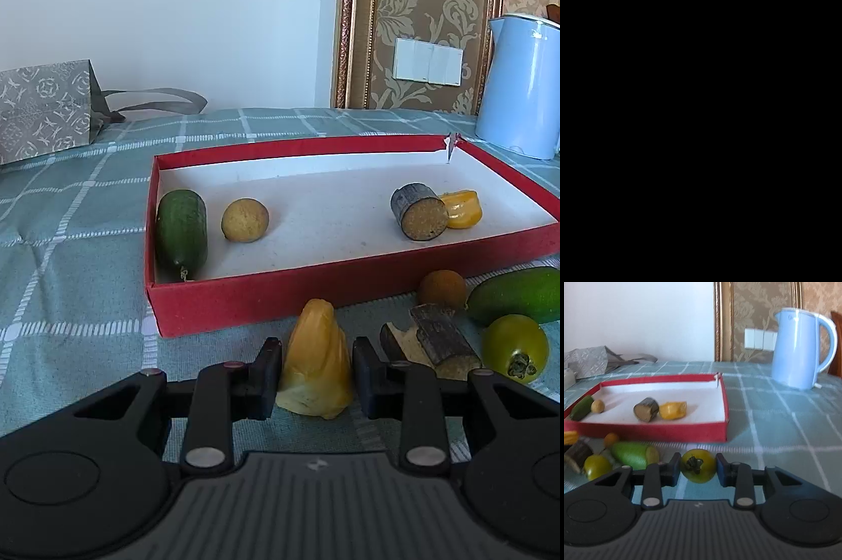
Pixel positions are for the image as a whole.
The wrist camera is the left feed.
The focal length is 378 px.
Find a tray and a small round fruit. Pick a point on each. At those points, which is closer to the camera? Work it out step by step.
Tray: pixel (361, 281), depth ≈ 19.6 cm
Small round fruit: pixel (244, 219), depth ≈ 23.8 cm
Compare the depths: 19.6 < 23.8
Answer: tray
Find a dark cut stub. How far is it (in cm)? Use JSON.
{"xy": [419, 219], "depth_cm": 25.7}
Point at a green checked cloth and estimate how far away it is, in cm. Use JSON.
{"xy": [44, 284], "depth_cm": 19.9}
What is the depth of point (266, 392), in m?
0.100
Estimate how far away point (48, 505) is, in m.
0.038
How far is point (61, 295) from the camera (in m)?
0.194
